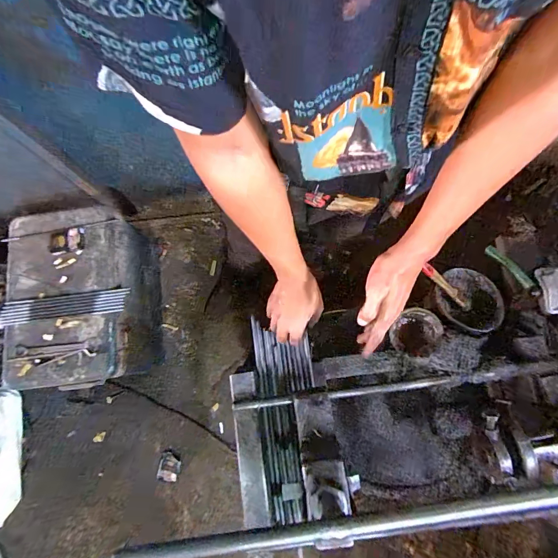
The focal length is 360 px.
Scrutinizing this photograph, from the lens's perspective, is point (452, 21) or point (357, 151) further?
point (357, 151)

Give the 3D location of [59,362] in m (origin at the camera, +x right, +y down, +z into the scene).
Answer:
(-0.586, 0.223, 0.967)

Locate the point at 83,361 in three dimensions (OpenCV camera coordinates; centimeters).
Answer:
(-51.8, 21.8, 95.7)

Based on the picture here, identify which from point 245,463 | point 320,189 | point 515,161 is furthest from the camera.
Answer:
point 245,463

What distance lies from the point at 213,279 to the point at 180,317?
0.630 feet

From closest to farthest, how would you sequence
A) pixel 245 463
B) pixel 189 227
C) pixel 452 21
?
pixel 452 21 → pixel 245 463 → pixel 189 227

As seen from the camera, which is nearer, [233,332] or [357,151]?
[357,151]

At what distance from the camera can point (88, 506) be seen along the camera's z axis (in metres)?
1.275

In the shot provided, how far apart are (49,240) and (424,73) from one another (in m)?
1.082

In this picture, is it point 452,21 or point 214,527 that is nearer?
point 452,21

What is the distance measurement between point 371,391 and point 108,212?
2.861ft

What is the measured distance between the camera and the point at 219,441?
4.181ft

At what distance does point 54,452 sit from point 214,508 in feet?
2.103

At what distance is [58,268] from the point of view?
1021 mm

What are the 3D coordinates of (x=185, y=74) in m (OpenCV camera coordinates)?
(-0.068, -0.149, 0.261)

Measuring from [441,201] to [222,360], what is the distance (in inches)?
41.85

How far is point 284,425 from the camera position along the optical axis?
63.5cm

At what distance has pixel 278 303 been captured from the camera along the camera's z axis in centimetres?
56.9

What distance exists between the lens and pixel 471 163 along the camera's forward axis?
35.9 centimetres

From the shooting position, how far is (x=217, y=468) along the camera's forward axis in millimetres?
1241

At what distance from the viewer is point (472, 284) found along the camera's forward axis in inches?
26.71

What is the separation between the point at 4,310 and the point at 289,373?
862mm

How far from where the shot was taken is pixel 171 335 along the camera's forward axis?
1312 millimetres
